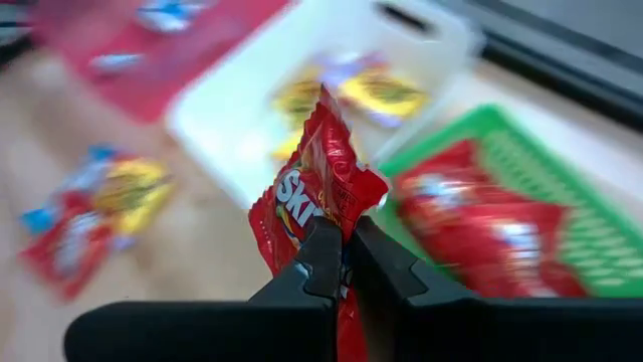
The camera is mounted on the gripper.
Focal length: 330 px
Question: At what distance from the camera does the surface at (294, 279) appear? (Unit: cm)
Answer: 6.4 cm

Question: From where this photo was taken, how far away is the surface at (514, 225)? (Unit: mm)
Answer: 204 mm

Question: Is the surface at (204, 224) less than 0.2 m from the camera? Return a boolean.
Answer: false

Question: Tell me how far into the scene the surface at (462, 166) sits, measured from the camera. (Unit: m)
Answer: 0.228 m

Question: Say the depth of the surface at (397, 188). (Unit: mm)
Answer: 226 mm

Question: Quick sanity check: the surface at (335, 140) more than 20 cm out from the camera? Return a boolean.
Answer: false

